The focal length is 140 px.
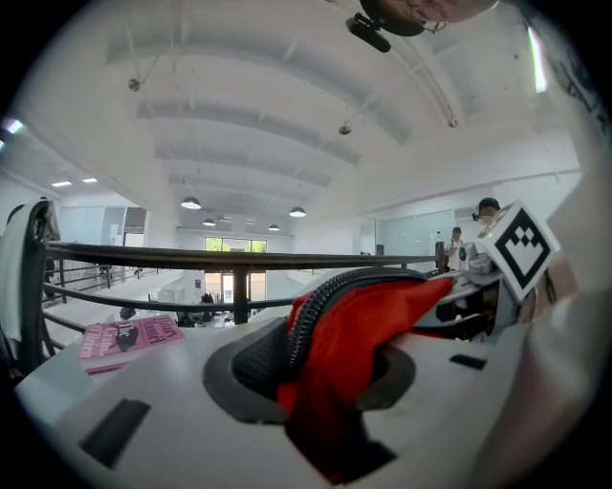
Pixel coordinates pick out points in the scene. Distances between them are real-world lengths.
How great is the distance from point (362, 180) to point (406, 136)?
5.416 ft

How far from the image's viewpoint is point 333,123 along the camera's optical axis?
252.5cm

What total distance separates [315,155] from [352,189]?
1.517 m

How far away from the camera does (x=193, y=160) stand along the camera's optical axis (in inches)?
124.10

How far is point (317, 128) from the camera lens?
2.705m

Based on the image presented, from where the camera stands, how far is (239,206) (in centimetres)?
627.5

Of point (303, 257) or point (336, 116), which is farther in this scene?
point (336, 116)

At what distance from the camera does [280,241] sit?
8.114 m

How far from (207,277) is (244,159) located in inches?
248.73

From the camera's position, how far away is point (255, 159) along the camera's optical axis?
372.4 centimetres

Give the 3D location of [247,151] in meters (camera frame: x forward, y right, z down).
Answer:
(3.382, -1.656, -2.548)

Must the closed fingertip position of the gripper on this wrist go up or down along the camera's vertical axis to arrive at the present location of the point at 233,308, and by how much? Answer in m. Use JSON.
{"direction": "down", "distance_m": 0.214}

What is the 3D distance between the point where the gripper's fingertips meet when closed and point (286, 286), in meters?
8.714

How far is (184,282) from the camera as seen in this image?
5.765m

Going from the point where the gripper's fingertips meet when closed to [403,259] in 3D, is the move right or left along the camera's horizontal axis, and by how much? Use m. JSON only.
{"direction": "right", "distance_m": 0.883}

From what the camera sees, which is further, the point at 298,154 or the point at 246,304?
the point at 298,154

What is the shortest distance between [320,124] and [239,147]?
2.191 metres

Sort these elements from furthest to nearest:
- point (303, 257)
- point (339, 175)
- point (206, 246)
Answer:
point (206, 246)
point (339, 175)
point (303, 257)

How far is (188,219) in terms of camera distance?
558.5cm

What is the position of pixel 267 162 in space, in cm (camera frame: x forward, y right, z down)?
(391.8, -121.6, -245.3)

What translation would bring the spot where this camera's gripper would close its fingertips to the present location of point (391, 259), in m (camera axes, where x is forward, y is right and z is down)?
(0.966, 0.673, 0.070)

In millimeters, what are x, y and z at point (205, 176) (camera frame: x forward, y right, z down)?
(4010, -3465, -2305)

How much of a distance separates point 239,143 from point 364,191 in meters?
3.603

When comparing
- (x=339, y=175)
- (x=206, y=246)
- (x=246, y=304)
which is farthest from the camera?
(x=206, y=246)

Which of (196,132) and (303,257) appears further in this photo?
(196,132)

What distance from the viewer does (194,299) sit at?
19.809 ft

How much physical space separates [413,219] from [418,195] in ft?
7.023
